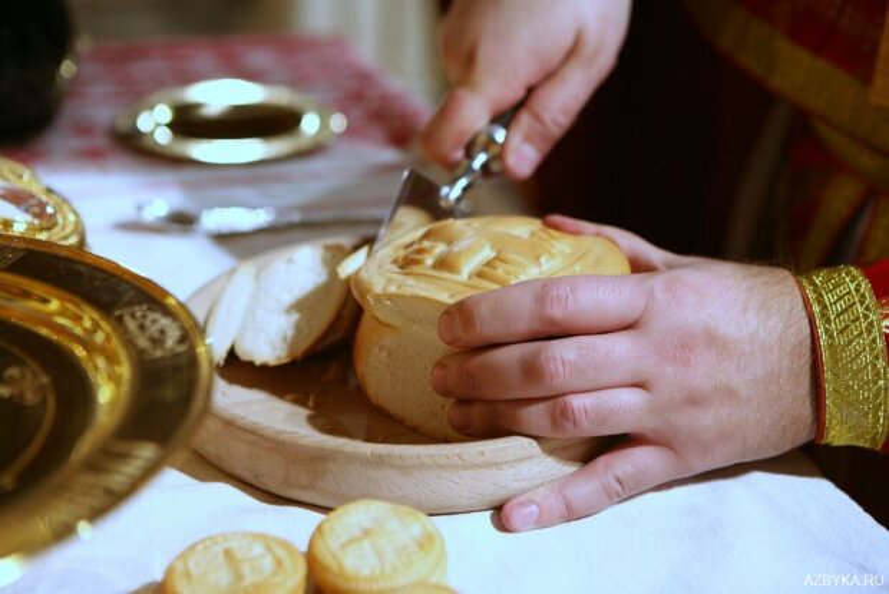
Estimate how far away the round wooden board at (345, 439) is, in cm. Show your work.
Edges: (218, 366), (527, 491)
Actual size ≈ 20.4 cm
Size in the image = √((527 − 218)² + (491 − 366)²) = 333 px
Focal length ≈ 1030 px
Distance = focal length × actual size ÷ size in the image = 1030 × 20.4 ÷ 333 = 63.1 cm
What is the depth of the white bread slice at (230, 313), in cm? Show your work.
Edges: (254, 263), (212, 357)
Actual size ≈ 8.0 cm
Size in the image = √((254 − 212)² + (357 − 263)²) = 103 px
Distance = focal length × actual size ÷ size in the image = 1030 × 8.0 ÷ 103 = 80.0 cm
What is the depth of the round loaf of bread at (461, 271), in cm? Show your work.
Edges: (592, 236), (406, 425)
Actual size ≈ 18.4 cm
Size in the image = √((592 − 406)² + (425 − 236)²) = 265 px
Distance = focal length × actual size ÷ size in the image = 1030 × 18.4 ÷ 265 = 71.5 cm
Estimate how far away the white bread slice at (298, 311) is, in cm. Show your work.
Edges: (319, 241), (274, 365)
Actual size ≈ 10.3 cm
Size in the image = √((319 − 274)² + (365 − 241)²) = 132 px
Distance = focal length × actual size ÷ size in the image = 1030 × 10.3 ÷ 132 = 80.4 cm
